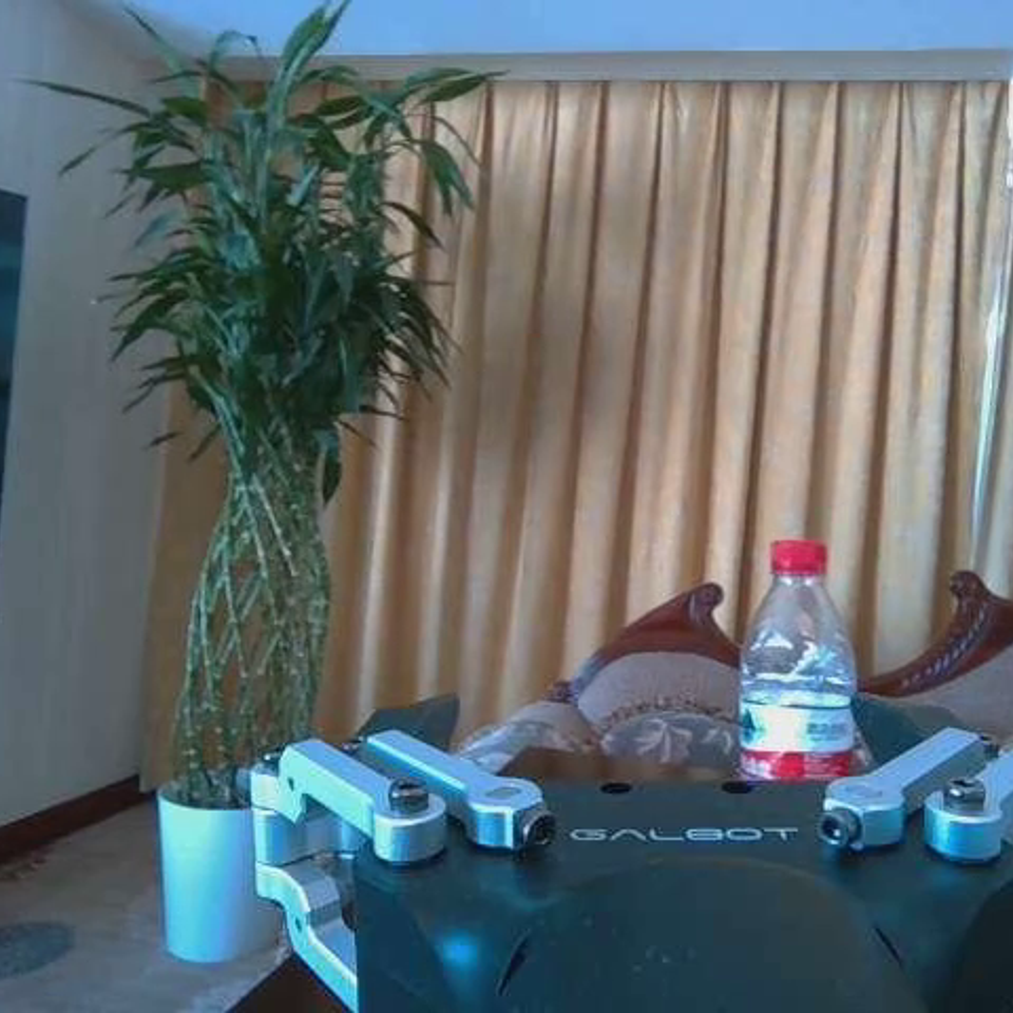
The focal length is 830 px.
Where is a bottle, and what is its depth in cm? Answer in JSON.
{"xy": [800, 684], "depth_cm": 45.4}
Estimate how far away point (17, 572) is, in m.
2.178
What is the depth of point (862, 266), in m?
2.375
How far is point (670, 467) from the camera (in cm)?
244.6
